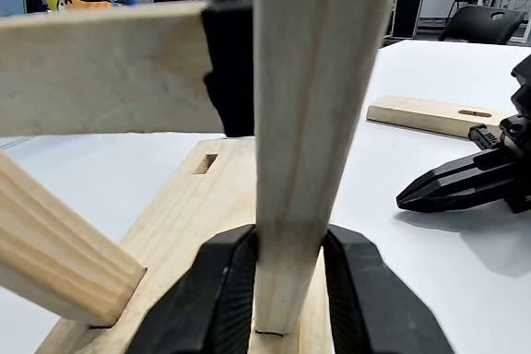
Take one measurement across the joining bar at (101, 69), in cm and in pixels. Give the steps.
Physical size ≈ 2.8 cm
Endpoints: (100, 10), (103, 132)
Size in pixels = √((103 - 100)² + (132 - 10)²) = 122 px
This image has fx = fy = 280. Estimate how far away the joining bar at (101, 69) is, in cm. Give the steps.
Depth = focal length × physical size / size in pixels = 280 × 2.8 / 122 = 6.4 cm
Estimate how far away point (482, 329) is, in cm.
13.9
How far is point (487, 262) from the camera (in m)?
0.172
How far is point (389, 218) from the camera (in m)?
0.208
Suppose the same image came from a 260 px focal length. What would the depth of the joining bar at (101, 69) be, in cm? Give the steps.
Depth = focal length × physical size / size in pixels = 260 × 2.8 / 122 = 6.0 cm
